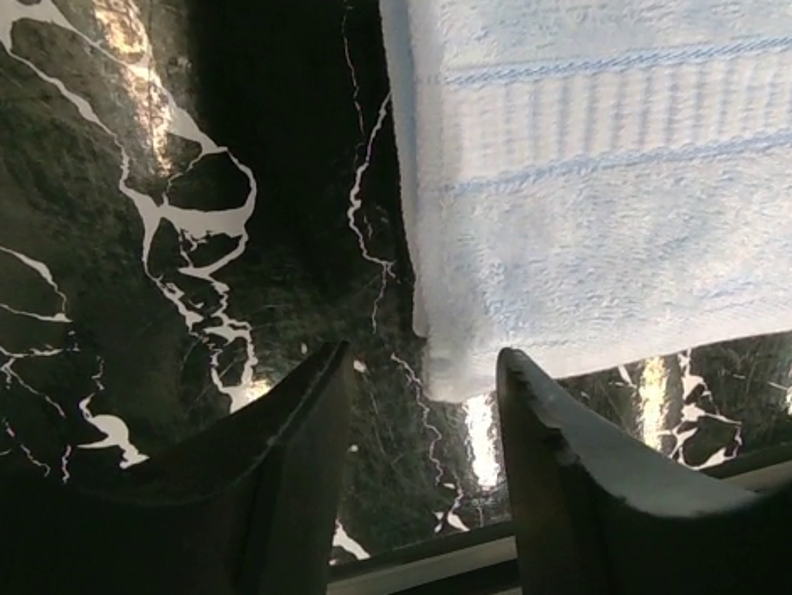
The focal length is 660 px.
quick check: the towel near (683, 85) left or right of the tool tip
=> Right
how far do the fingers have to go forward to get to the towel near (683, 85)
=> Roughly 4.4 cm
